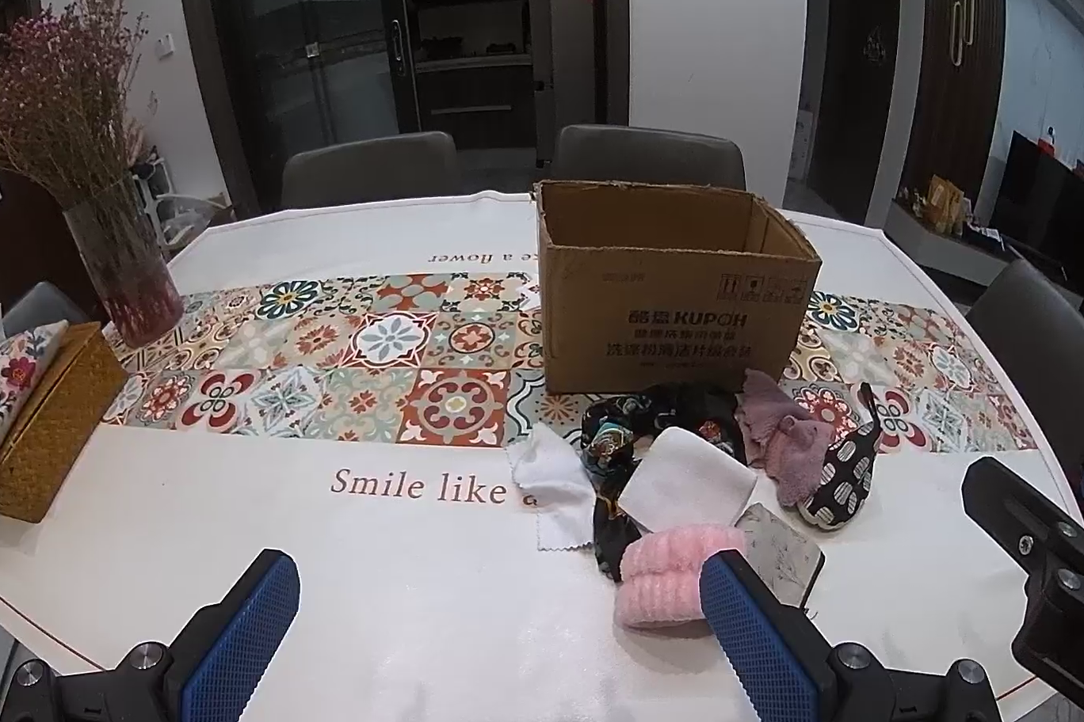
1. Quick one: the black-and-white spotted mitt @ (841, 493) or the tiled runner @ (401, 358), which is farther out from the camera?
The tiled runner, it's more distant.
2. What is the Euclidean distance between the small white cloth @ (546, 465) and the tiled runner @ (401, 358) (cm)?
~21.4 cm
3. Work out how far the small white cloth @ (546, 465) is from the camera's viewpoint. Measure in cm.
38.2 cm from the camera.
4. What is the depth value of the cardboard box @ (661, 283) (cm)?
That's 35.1 cm.
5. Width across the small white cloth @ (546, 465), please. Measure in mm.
I'd put it at 45 mm.
